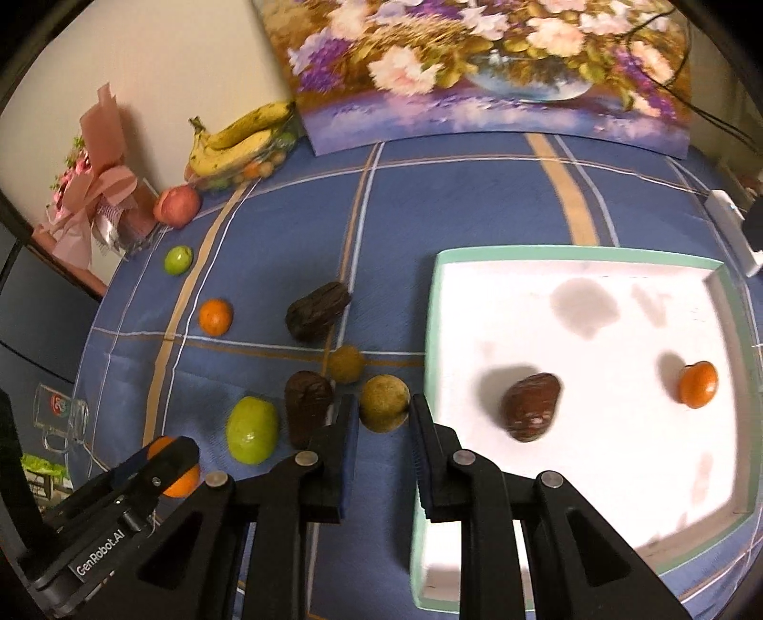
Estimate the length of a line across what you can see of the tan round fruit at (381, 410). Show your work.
Physical span ~ 2.6 cm
Edge pixels: (378, 432), (388, 374)
Span in pixels = sqrt((388 - 378)**2 + (432 - 374)**2) = 59 px
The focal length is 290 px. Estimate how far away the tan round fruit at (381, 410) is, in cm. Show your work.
Depth = focal length * physical span / span in pixels = 290 * 2.6 / 59 = 12.8 cm
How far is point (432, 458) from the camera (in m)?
0.080
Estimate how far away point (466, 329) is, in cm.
19.6
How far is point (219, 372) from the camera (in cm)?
24.3
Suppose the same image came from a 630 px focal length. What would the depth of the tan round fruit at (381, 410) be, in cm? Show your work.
Depth = focal length * physical span / span in pixels = 630 * 2.6 / 59 = 27.8 cm
